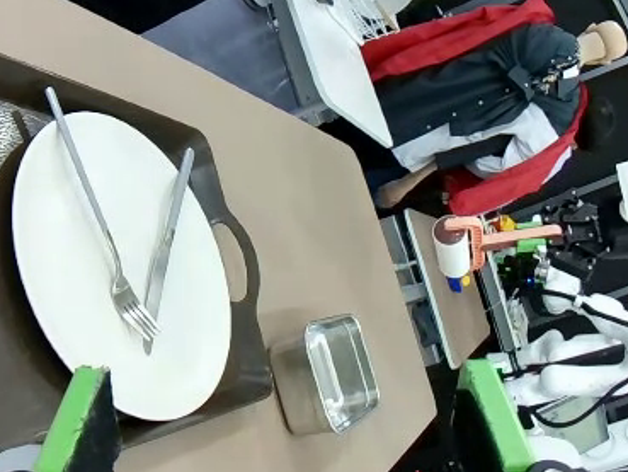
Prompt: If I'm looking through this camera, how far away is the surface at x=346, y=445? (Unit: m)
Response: 0.78 metres

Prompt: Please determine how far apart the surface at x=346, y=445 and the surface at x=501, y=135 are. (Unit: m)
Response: 1.52 metres

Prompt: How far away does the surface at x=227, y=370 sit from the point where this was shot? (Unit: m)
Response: 0.58 metres

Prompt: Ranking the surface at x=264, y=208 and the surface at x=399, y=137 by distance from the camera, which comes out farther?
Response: the surface at x=399, y=137

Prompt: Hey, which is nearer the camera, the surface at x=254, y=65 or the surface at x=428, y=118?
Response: the surface at x=428, y=118

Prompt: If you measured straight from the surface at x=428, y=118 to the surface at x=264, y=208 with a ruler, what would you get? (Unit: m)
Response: 1.39 metres

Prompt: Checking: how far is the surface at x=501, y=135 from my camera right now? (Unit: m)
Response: 2.04 metres

